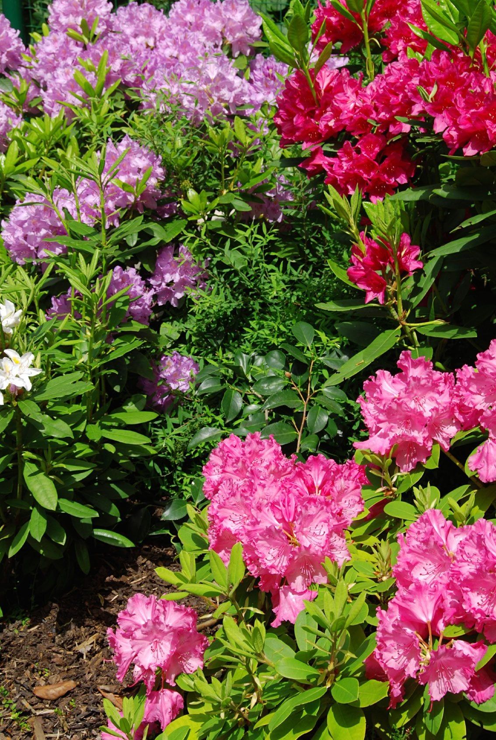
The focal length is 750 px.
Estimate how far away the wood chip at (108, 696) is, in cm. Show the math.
Opposite edges: (97, 686), (122, 707)
True size ≈ 9.2 cm
Size in pixels = √((122 − 97)² + (707 − 686)²) = 33 px
Depth = focal length × true size / size in pixels = 750 × 9.2 / 33 = 209.1 cm
